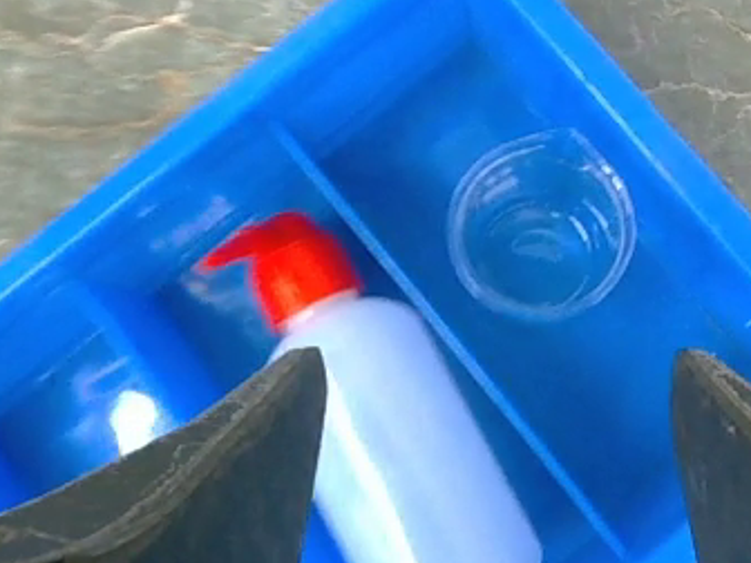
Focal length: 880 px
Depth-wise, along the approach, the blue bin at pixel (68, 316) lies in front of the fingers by 0.096 metres.
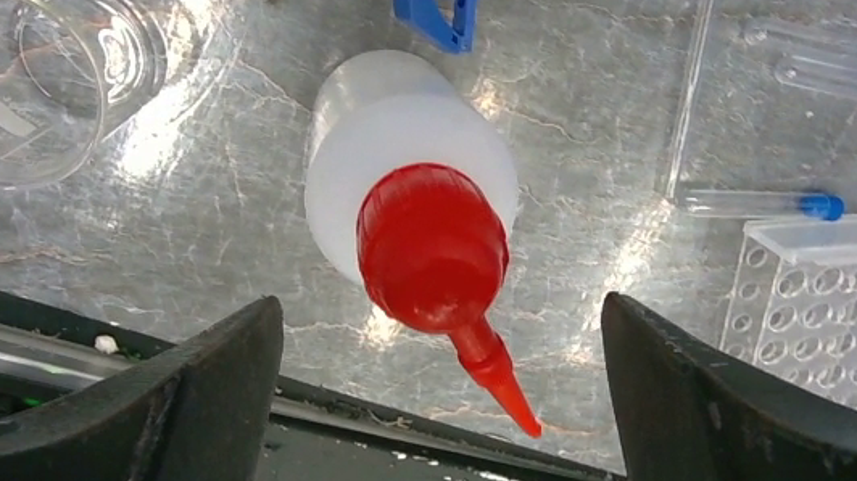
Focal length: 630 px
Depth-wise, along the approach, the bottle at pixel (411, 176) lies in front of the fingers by 0.022 metres.
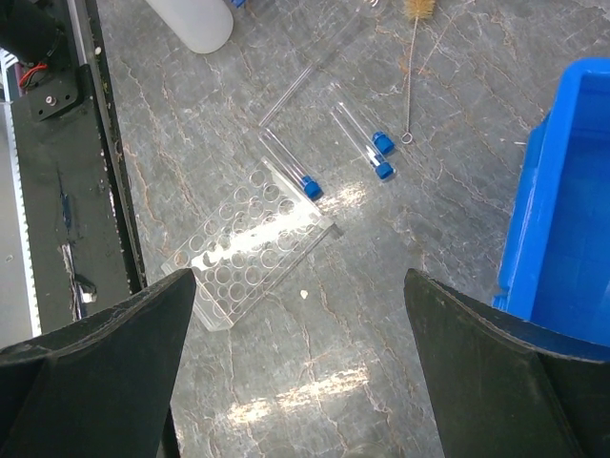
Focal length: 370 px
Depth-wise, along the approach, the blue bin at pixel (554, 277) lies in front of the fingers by 0.064 metres.
